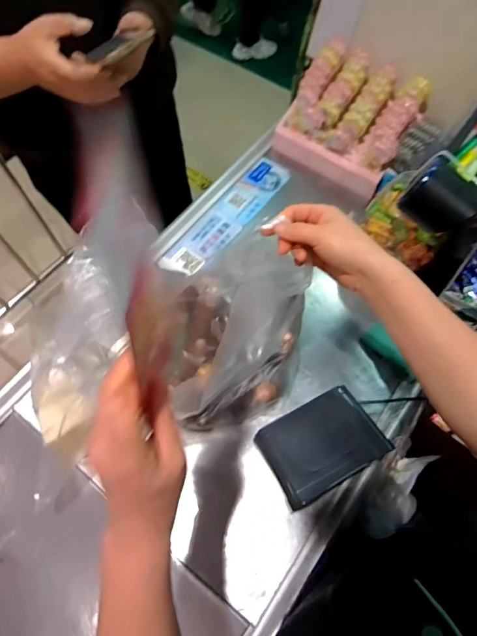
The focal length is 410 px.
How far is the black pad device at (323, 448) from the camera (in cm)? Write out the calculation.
Edge pixels: (274, 476), (370, 416)
True span: about 13.4 cm
Span in pixels = sqrt((370 - 274)^2 + (476 - 416)^2) = 113 px
Distance = focal length * true span / span in pixels = 410 * 13.4 / 113 = 48.6 cm
